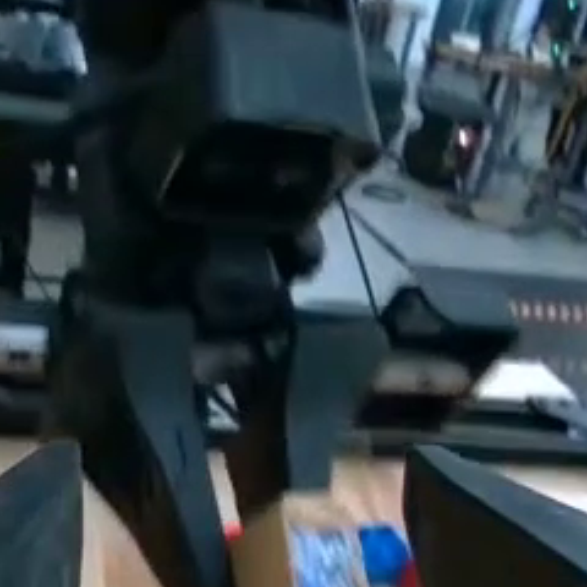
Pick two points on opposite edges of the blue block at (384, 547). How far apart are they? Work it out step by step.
Actual size ≈ 3.6 cm
Edge pixels: (380, 523), (392, 586)
Apparent size = √((392 - 380)² + (586 - 523)²) = 64 px
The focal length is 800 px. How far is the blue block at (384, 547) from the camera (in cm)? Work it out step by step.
Depth = focal length × actual size / apparent size = 800 × 3.6 / 64 = 45.0 cm
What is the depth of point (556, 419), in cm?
64.9
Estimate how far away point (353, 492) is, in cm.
54.8
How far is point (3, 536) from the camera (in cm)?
7.6
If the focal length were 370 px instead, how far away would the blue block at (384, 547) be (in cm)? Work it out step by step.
Depth = focal length × actual size / apparent size = 370 × 3.6 / 64 = 20.8 cm
